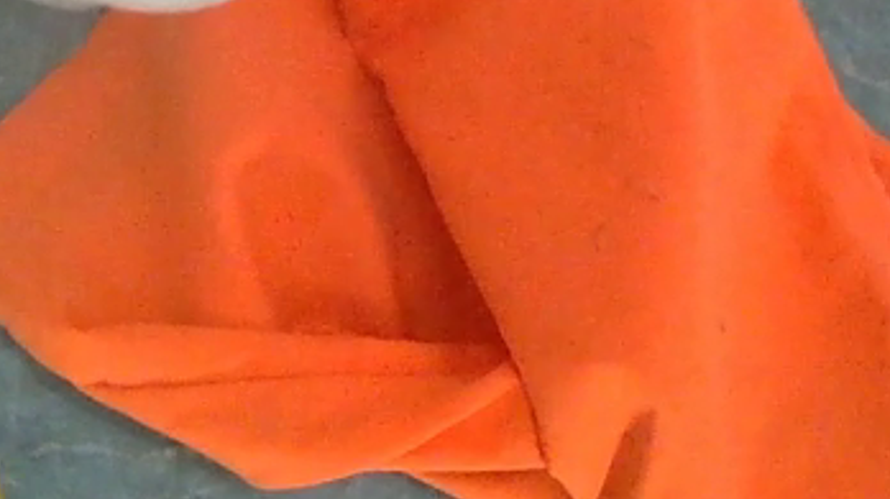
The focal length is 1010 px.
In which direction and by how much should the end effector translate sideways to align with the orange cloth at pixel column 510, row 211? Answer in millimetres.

Right 4mm.

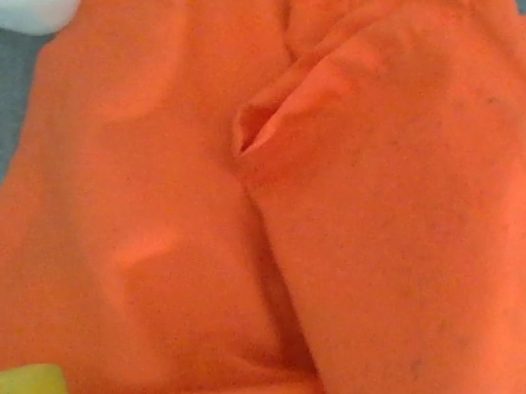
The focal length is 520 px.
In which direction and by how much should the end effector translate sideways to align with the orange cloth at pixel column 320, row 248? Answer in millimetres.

Left 1mm.

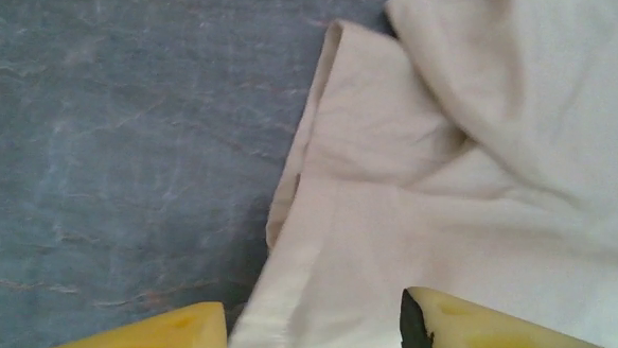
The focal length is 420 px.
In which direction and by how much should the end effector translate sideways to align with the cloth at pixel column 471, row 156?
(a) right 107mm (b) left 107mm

(a) right 107mm

